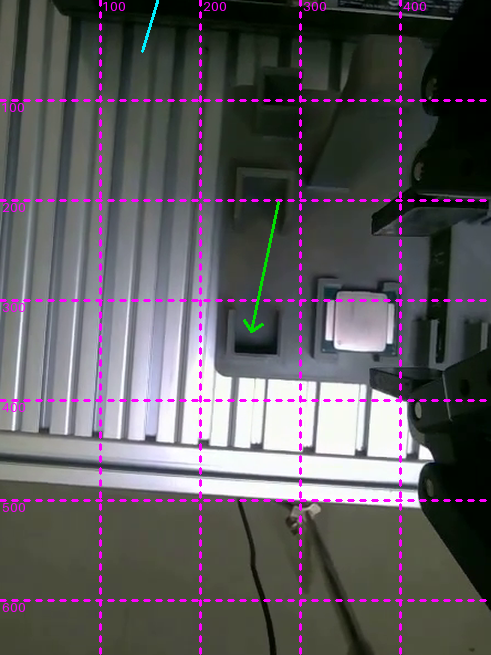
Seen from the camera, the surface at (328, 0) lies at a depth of 314 mm.
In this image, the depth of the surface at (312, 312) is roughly 322 mm.
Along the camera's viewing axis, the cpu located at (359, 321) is 308 mm out.
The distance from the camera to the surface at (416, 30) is 322 mm.
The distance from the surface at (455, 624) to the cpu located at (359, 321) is 1281 mm.
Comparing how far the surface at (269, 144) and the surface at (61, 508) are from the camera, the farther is the surface at (61, 508).
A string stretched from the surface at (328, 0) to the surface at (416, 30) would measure 68 mm.
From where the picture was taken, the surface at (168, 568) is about 1139 mm away.
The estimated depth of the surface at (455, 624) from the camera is 1162 mm.
